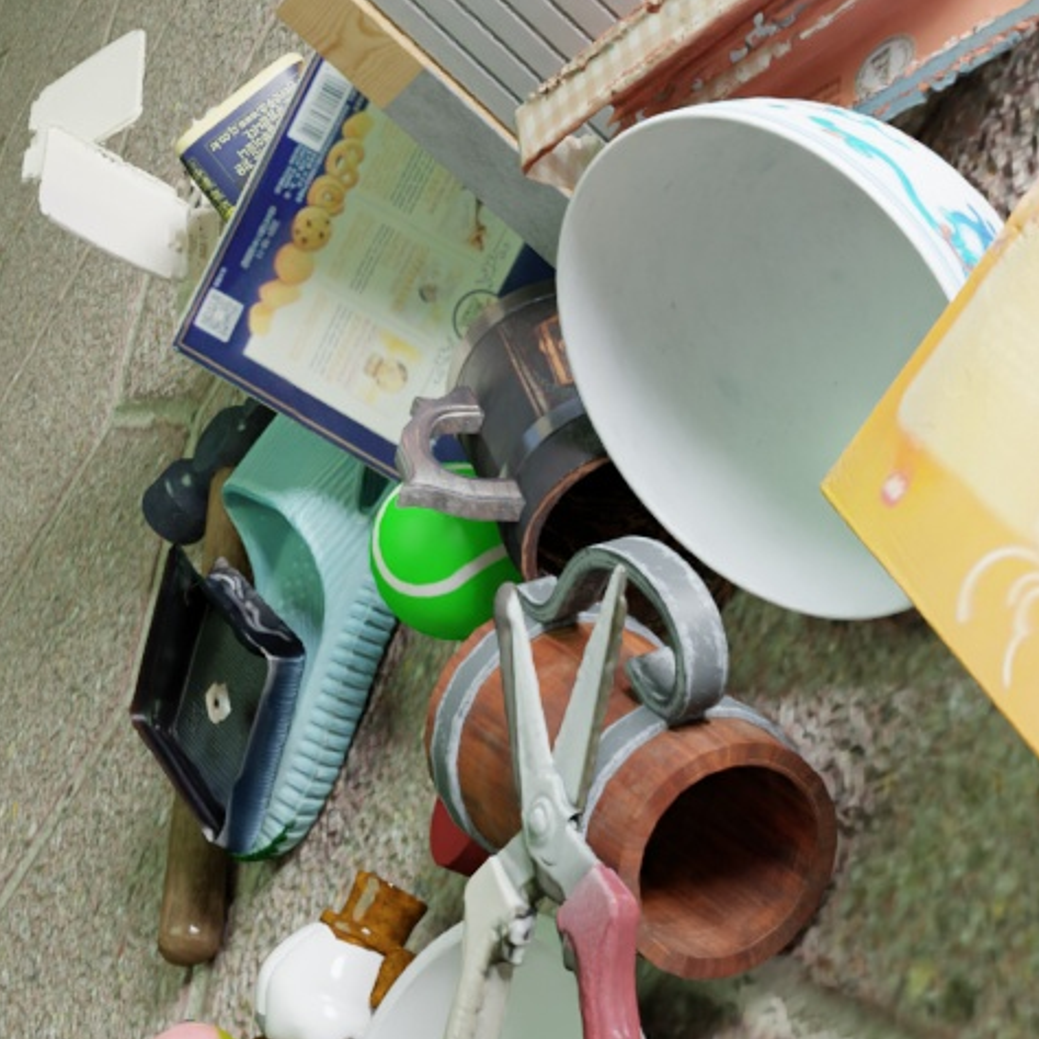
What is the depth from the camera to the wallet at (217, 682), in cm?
82.4
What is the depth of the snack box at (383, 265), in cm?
79.2
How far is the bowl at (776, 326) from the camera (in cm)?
54.2
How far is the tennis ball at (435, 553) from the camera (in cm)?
73.4
